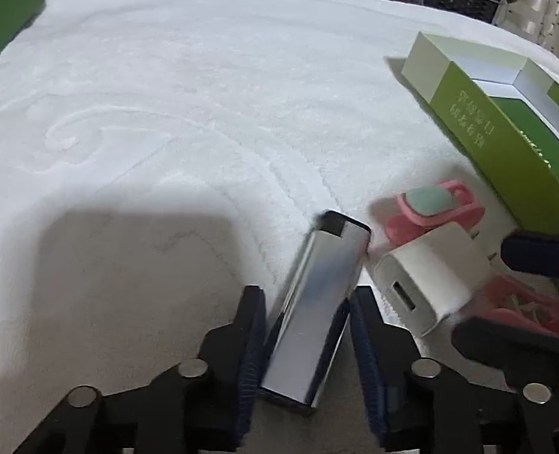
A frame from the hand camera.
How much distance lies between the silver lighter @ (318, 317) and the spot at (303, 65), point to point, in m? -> 0.173 m
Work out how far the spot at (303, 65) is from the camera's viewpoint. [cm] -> 22.6 cm
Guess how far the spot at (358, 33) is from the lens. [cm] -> 27.1 cm
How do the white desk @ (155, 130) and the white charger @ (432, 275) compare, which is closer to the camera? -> the white charger
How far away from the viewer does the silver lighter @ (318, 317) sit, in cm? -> 12.0 cm
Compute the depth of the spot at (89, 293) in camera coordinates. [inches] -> 4.6 in
